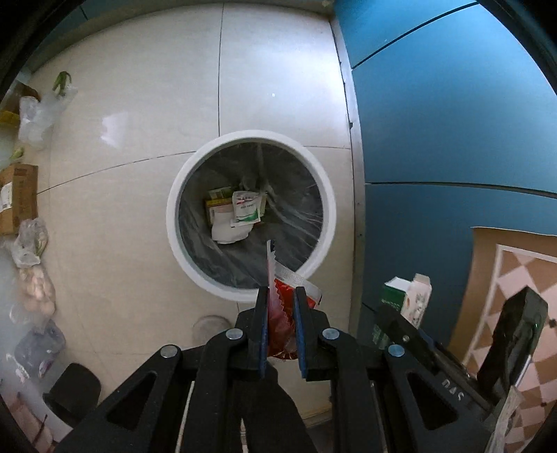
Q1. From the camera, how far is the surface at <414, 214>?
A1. 361 mm.

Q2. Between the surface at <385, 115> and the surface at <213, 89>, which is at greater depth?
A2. The surface at <213, 89>.

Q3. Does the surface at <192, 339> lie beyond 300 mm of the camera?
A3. Yes.

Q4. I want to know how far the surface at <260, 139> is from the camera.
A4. 290 mm.

